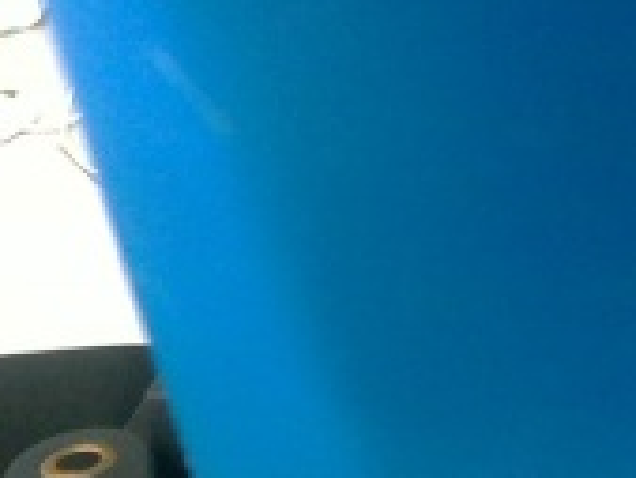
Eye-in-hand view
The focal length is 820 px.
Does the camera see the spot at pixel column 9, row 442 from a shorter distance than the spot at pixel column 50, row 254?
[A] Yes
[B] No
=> [A]
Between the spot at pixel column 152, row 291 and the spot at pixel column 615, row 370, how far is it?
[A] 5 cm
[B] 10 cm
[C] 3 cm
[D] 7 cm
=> [C]
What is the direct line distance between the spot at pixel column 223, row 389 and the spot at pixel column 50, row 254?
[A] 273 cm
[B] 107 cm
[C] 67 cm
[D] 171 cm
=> [D]
